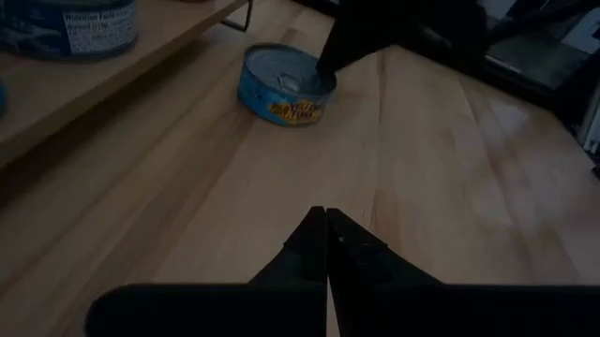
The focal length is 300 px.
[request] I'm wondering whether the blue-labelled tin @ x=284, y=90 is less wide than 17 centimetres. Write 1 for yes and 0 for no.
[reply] 1
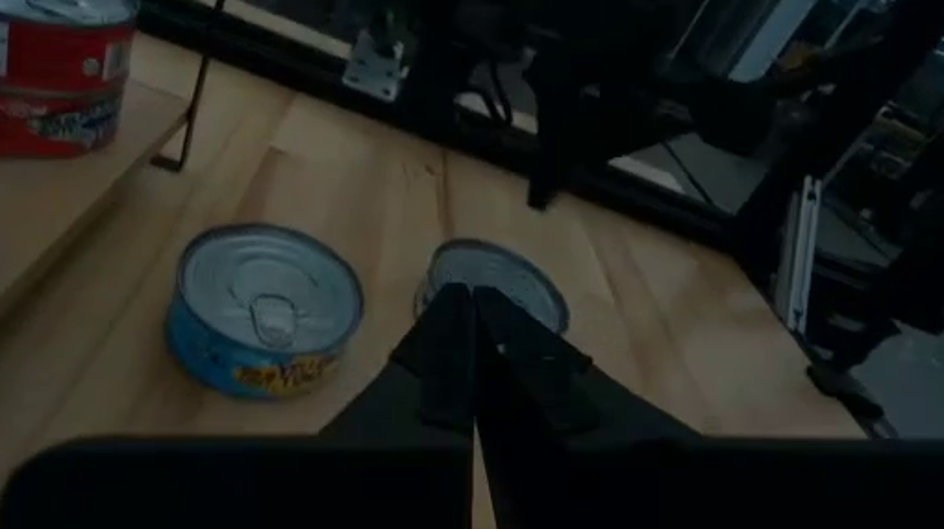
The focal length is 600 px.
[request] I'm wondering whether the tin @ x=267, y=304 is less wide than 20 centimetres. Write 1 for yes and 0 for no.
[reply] 1
